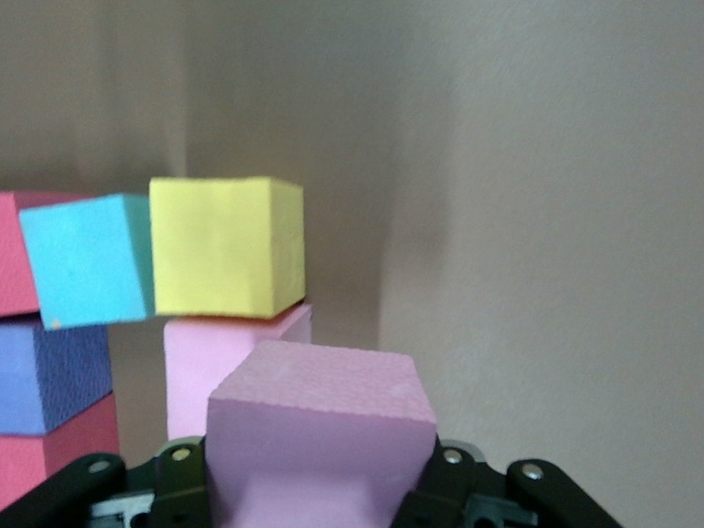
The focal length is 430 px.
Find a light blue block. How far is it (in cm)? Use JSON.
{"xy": [86, 260], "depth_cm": 20.8}
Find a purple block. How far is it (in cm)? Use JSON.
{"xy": [50, 375], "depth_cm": 22.8}
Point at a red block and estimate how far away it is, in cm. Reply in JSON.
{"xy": [45, 458], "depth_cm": 22.5}
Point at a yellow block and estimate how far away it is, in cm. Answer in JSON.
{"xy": [227, 244], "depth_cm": 19.6}
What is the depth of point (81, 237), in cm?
20.7
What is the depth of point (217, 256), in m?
0.197
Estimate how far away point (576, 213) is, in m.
0.229
